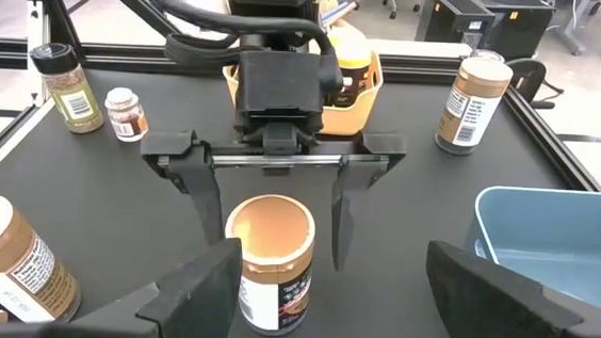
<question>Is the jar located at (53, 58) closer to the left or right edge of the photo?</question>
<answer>left</answer>
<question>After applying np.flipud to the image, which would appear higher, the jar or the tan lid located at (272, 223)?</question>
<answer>the tan lid</answer>
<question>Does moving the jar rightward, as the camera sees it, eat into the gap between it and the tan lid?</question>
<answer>yes</answer>
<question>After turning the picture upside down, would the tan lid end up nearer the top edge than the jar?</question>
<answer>yes</answer>
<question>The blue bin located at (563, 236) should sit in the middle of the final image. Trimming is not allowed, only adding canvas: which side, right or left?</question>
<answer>right</answer>
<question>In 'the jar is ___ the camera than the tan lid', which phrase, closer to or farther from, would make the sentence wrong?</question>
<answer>closer to</answer>
